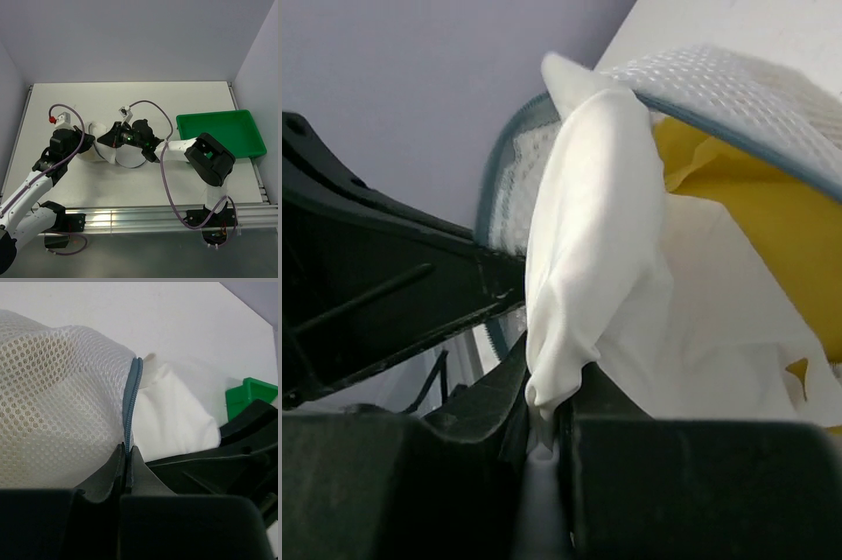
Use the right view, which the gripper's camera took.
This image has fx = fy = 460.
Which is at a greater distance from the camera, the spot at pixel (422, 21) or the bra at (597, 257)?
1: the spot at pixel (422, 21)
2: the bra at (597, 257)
1
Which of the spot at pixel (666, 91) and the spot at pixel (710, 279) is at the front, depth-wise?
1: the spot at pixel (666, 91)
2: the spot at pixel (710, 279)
1
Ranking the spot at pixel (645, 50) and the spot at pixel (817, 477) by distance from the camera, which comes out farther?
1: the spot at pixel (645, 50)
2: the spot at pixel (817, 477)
1
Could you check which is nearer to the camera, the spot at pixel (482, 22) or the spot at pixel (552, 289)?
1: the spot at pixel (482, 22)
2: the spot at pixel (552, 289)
2
